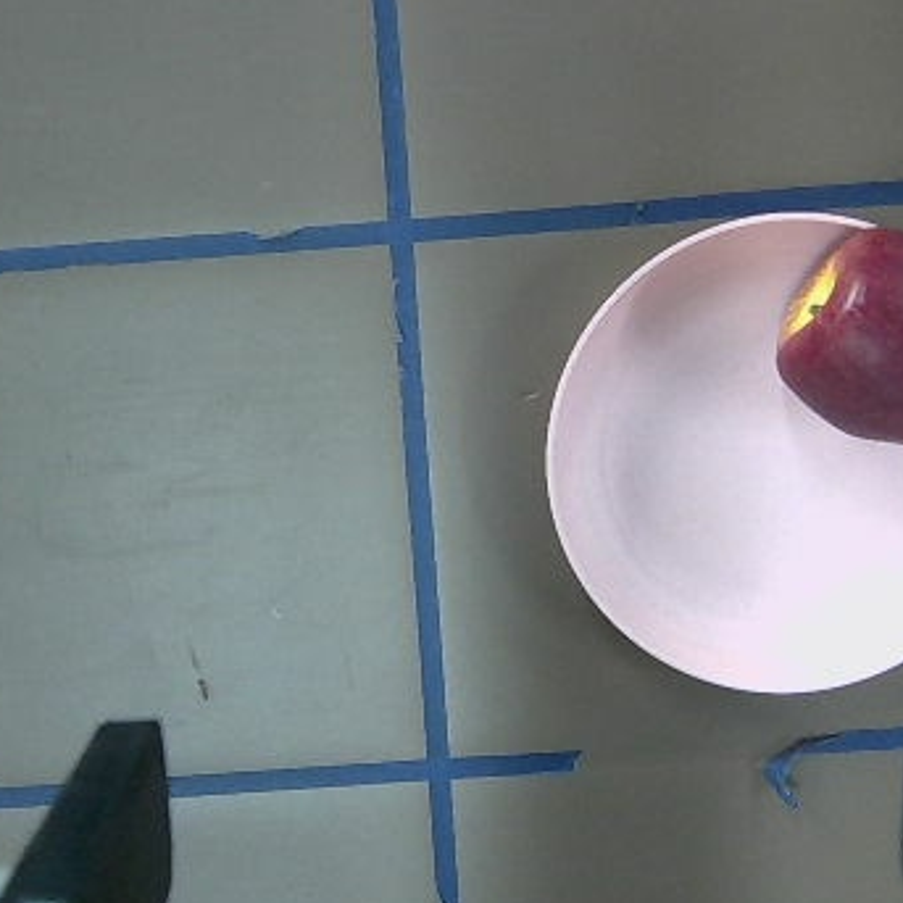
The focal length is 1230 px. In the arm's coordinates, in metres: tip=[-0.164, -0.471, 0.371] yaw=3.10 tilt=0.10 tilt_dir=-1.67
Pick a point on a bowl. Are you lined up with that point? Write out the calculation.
Bowl: at (772, 548)
Where the gripper would land: (488, 450)
Error right in the image ~ 0.121 m
Error up in the image ~ -0.044 m
Image right, in the arm's axes = (cos(yaw), sin(yaw)) = (cos(3.10), sin(3.10)) = (-0.999, 0.042)
Image up, in the arm's axes = (-sin(yaw), cos(yaw)) = (-0.042, -0.999)
Move = error right * image right + error up * image up = 0.121 * (-0.999, 0.042) + (-0.044) * (-0.042, -0.999) = (-0.119, 0.049) m
New position = tip + move = (-0.164, -0.471) + (-0.119, 0.049) = (-0.283, -0.422) m
Distance to move = sqrt((-0.119)**2 + 0.049**2) = 0.129 m
Lined up (within 0.02 m)? 0.129 >= 0.02, so no
